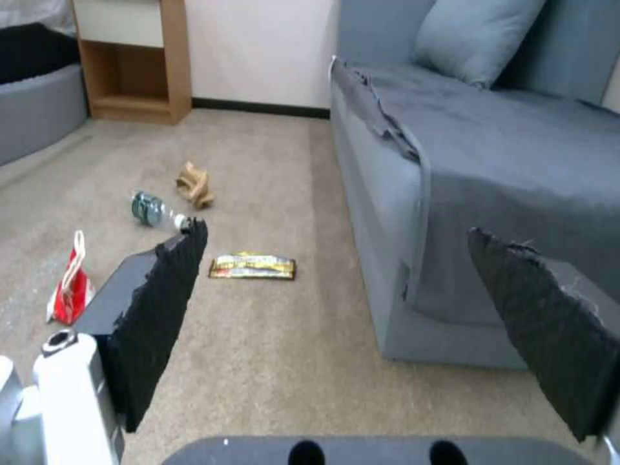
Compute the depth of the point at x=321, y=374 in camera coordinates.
57.6cm
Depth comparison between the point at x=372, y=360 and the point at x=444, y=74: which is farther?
The point at x=444, y=74
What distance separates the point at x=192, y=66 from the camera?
177.4cm
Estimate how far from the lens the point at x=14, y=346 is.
56.3cm
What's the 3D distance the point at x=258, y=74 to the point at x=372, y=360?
153.2cm
